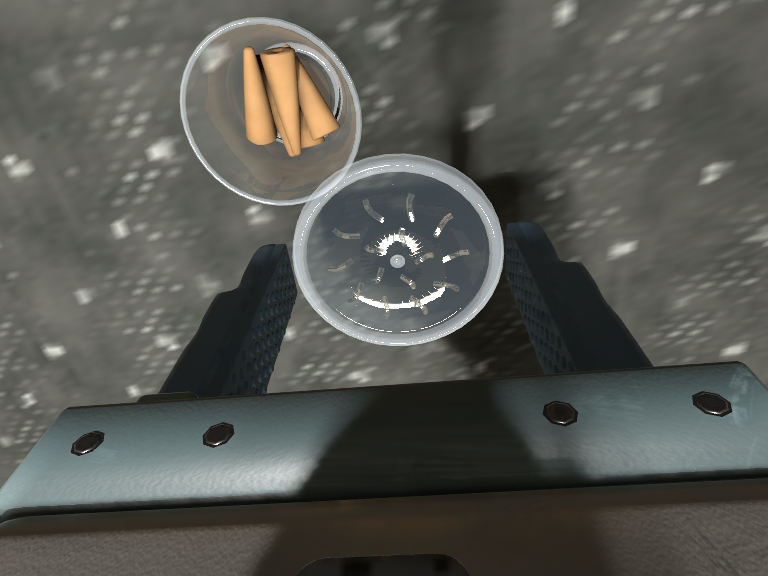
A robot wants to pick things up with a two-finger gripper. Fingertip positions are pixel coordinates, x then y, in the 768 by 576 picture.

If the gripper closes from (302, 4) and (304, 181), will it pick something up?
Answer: Yes

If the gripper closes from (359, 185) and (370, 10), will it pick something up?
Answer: No

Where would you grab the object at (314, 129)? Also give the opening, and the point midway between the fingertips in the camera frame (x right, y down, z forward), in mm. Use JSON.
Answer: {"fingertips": [[228, 32], [348, 150]], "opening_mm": 68, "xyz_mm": [-40, -84, 211]}

